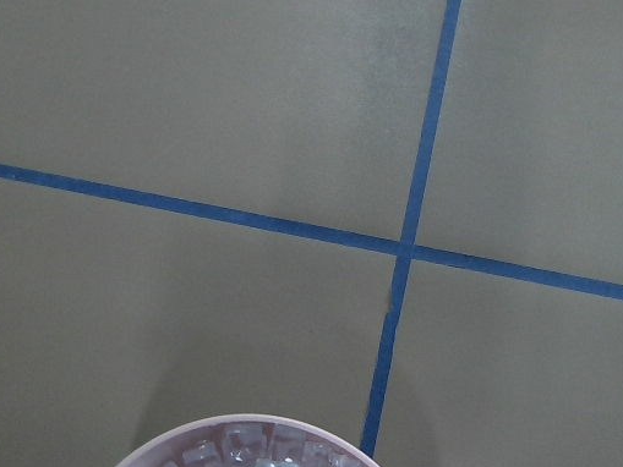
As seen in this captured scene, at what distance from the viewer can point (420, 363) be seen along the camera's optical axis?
380mm

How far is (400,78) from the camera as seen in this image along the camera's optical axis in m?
0.412

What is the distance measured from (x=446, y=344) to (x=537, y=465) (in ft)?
0.319

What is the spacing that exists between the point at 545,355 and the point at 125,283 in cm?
29.3

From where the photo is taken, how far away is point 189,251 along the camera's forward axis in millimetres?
402

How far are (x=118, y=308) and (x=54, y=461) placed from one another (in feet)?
0.363

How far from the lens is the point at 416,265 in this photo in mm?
391

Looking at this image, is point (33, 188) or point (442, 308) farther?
point (33, 188)

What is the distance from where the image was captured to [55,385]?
1.289 ft

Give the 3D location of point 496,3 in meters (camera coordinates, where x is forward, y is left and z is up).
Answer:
(0.416, -0.136, 0.170)

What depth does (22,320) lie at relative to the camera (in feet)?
1.317

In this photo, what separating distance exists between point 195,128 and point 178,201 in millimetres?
55

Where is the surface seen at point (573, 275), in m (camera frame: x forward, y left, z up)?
(0.383, -0.179, -0.029)

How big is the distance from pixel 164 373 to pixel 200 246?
0.091 metres

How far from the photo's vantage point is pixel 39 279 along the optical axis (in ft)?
1.329

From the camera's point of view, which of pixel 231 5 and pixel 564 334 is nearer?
pixel 564 334

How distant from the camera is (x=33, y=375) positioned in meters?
0.395

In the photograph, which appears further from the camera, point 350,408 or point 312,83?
point 312,83

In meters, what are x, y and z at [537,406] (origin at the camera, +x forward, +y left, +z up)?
(0.372, -0.150, -0.115)

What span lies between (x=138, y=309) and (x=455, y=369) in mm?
222

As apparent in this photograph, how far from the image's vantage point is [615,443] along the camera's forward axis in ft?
1.199
